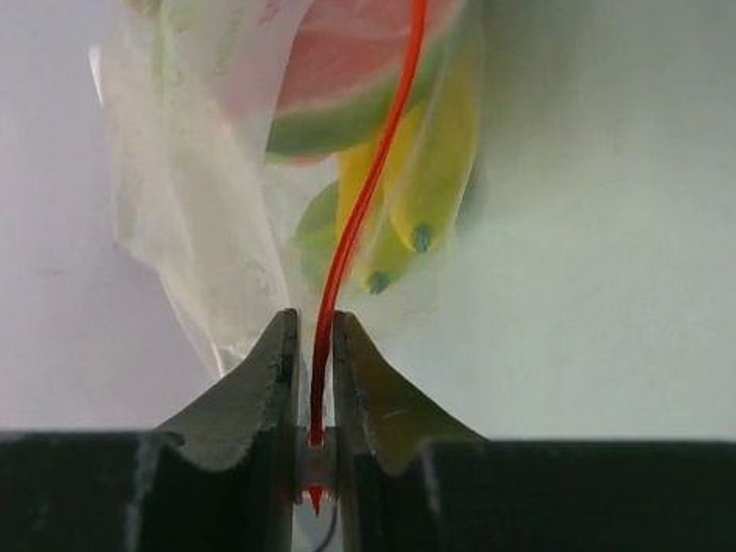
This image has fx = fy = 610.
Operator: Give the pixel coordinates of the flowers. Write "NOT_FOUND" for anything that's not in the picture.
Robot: NOT_FOUND
Operator: please estimate depth for the surface at [452, 250]
Measure in inches.
Robot: 13.0 inches
Operator: Compute the depth of the surface at [619, 149] in camera coordinates. Measure in inches.
Robot: 8.5 inches
